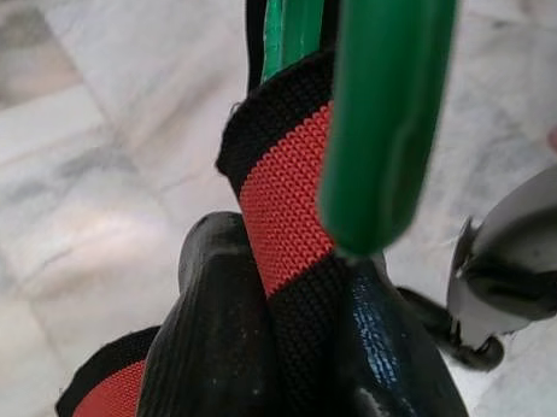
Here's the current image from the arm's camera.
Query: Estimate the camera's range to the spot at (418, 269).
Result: 812 millimetres
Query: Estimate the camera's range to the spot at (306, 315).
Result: 61 millimetres
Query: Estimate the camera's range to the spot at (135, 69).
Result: 954 millimetres
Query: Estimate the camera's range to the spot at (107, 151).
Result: 887 millimetres
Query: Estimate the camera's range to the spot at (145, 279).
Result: 802 millimetres
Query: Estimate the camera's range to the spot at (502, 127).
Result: 933 millimetres
